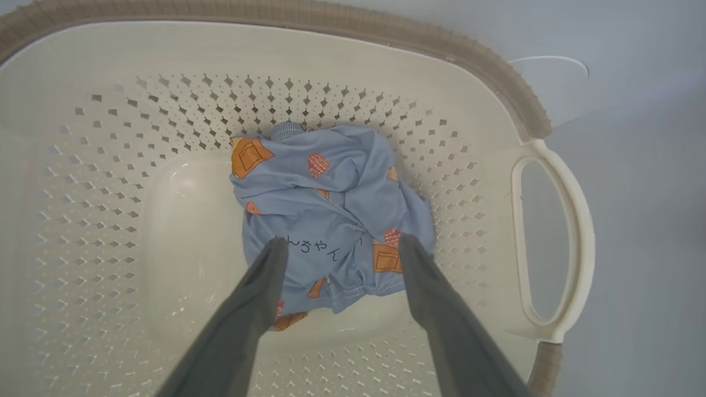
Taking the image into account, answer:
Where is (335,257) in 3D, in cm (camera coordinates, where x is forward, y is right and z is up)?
(21.8, -1.4, -4.5)

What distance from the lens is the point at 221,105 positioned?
183 mm

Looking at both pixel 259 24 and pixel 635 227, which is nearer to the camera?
pixel 259 24

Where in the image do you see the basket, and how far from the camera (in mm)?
(155, 98), 163 mm

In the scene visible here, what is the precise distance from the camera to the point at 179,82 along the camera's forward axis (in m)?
0.156

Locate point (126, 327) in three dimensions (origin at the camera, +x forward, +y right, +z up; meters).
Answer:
(0.194, -0.162, -0.093)

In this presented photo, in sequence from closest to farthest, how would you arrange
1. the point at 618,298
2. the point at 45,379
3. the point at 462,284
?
the point at 45,379
the point at 462,284
the point at 618,298

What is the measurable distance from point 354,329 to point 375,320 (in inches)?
0.82

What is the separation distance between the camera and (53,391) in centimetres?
12.7

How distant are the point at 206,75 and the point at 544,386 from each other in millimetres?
248

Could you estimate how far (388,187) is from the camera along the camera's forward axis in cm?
22.3

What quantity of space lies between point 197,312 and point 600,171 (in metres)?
0.492

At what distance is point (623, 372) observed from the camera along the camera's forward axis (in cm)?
33.8

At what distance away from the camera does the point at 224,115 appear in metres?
0.193

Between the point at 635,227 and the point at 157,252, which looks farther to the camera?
the point at 635,227

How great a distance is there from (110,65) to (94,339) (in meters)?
0.160

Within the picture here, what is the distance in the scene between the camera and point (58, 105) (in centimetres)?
13.1

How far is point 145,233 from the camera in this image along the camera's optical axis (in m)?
0.218
